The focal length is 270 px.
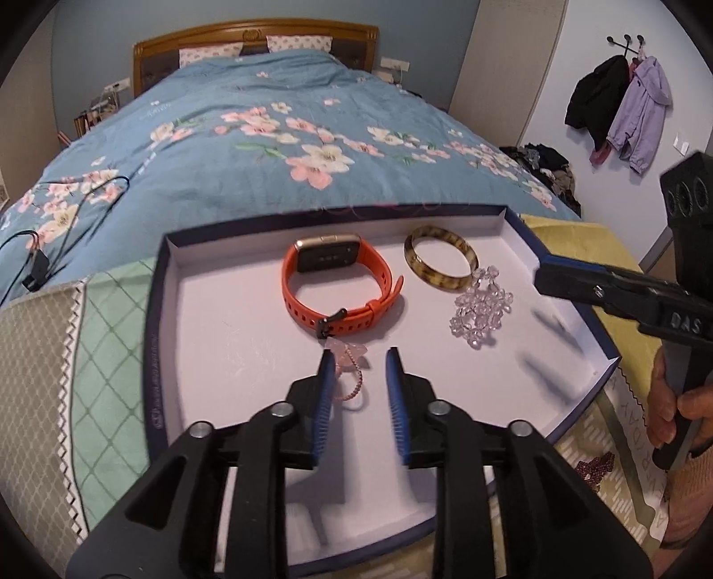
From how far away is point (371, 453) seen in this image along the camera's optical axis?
0.378ft

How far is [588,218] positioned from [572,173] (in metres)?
0.30

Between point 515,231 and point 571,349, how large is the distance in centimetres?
12.8

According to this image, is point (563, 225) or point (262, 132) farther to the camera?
point (262, 132)

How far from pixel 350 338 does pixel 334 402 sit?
3.9 cm

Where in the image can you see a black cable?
(40,263)

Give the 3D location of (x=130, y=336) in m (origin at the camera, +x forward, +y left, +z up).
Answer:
(0.124, 0.142, -0.031)

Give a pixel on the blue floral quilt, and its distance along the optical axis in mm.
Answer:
(268, 134), 434 mm

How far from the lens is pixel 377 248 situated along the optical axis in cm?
20.4

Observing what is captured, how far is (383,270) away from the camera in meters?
0.17

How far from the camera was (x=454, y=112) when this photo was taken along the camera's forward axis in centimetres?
206.9

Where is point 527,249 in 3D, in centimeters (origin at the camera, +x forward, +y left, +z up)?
(22.9, -16.4, 3.6)

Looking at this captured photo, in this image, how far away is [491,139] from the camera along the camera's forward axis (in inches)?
69.91

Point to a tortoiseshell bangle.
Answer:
[441, 258]

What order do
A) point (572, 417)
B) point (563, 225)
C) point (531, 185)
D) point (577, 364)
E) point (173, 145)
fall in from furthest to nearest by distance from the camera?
1. point (531, 185)
2. point (173, 145)
3. point (563, 225)
4. point (577, 364)
5. point (572, 417)

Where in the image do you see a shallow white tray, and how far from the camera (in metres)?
(154,356), 0.101 metres

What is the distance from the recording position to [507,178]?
62.7cm

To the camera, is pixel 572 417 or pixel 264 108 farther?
pixel 264 108

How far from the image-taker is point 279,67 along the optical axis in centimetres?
115.6

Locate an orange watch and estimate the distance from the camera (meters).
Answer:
(339, 285), 0.177 meters

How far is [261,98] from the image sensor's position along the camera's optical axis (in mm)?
629

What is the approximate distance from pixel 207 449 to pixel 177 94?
1412mm

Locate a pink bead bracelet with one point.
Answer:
[352,365]
